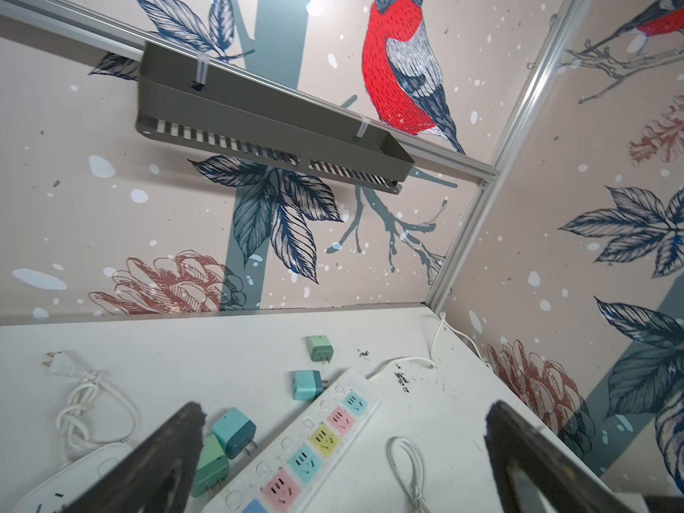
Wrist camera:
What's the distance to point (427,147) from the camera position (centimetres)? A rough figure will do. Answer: 64
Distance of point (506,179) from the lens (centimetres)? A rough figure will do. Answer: 77
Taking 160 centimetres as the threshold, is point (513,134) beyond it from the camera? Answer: no
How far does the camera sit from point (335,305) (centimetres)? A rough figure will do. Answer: 80
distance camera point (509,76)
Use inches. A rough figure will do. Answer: 27
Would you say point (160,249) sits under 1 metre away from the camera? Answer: yes
